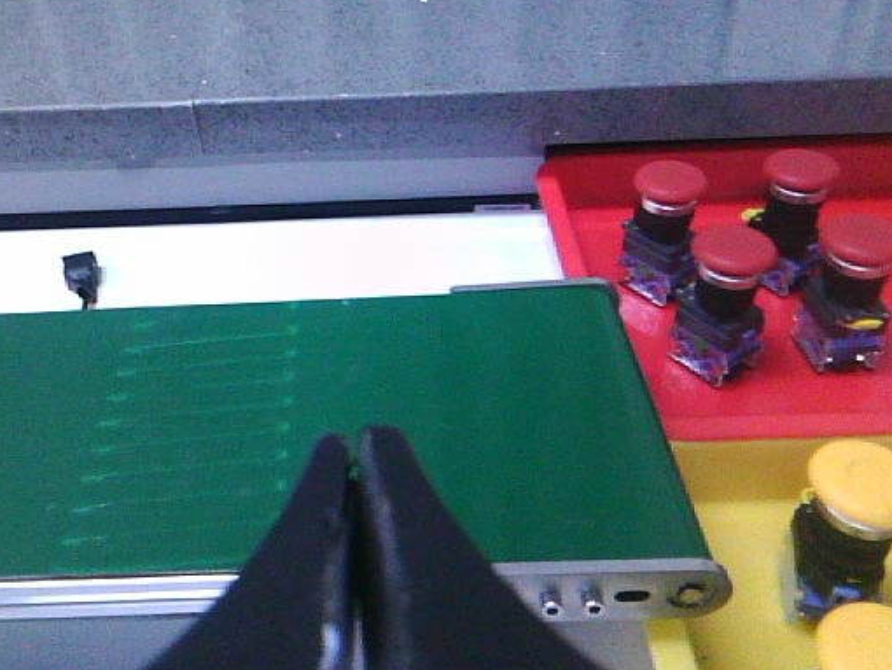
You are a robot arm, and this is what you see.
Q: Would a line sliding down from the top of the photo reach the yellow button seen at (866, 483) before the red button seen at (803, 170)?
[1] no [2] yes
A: 1
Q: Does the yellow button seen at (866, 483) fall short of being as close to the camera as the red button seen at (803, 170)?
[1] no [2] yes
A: 1
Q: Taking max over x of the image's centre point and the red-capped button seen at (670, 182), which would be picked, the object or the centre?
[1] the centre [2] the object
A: 2
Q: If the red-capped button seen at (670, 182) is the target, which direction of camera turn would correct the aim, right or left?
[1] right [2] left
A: 1
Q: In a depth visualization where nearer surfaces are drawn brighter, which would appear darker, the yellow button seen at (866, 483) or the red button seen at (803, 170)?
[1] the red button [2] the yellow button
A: 1
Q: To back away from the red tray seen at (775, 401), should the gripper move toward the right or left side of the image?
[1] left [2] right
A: 1
